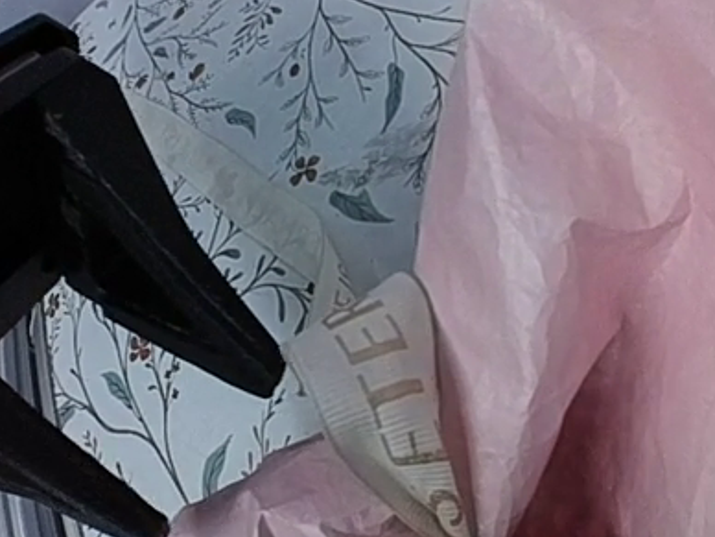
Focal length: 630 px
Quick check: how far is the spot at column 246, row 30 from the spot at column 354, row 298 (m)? They're about 0.190 m apart.
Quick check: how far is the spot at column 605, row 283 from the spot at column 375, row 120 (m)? They're about 0.170 m apart.
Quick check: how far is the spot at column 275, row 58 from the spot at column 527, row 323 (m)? They're about 0.246 m apart.
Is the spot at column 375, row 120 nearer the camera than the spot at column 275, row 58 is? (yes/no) yes
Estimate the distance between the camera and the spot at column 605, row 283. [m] Approximately 0.083 m.
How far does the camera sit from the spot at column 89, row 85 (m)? 0.127 m, roughly.
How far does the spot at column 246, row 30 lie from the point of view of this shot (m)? Somewhere near 0.322 m.
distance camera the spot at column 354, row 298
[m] About 0.207 m.
